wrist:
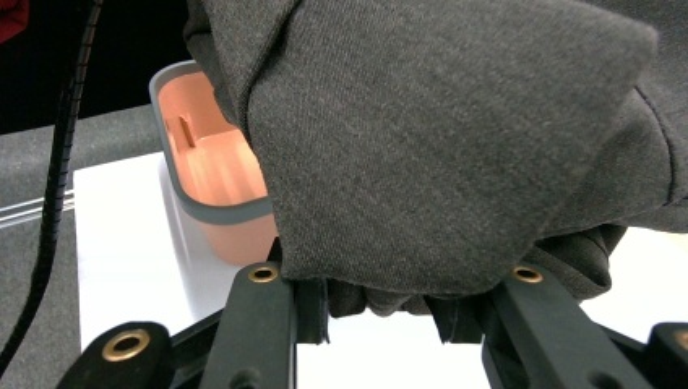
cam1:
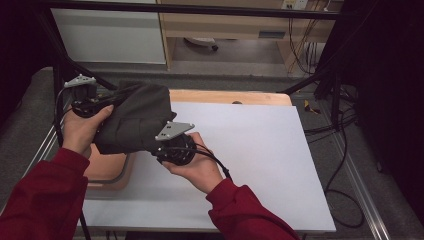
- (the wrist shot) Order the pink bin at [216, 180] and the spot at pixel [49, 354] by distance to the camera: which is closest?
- the pink bin at [216, 180]
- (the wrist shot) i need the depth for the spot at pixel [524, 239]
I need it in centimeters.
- 6.0cm
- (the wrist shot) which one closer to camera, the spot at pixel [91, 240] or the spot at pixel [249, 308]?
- the spot at pixel [249, 308]
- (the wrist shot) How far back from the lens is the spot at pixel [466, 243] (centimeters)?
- 6.2cm
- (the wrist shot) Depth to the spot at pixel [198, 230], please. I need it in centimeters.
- 31.6cm
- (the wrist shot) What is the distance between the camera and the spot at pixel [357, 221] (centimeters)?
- 6.7cm
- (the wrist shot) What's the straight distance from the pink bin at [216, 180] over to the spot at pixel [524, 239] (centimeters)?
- 33.2cm
